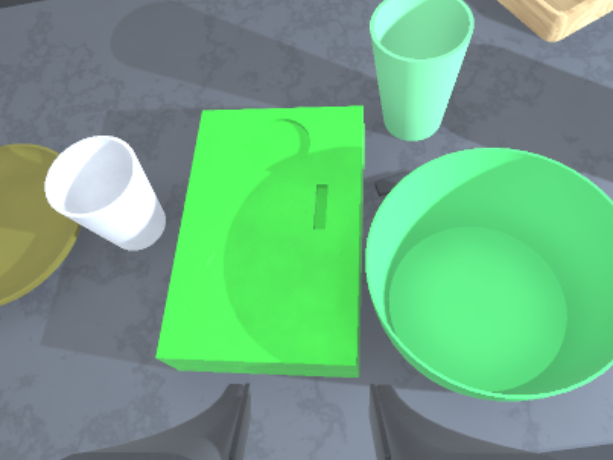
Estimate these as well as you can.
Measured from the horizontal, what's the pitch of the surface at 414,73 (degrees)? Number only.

84

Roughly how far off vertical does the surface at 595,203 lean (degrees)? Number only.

4

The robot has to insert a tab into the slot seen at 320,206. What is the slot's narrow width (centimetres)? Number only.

0.9

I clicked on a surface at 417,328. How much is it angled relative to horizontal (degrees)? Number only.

0

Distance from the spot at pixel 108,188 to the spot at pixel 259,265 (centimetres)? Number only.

16.5

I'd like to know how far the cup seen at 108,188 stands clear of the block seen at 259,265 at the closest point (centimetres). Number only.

2.9

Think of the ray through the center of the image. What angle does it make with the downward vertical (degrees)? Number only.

27

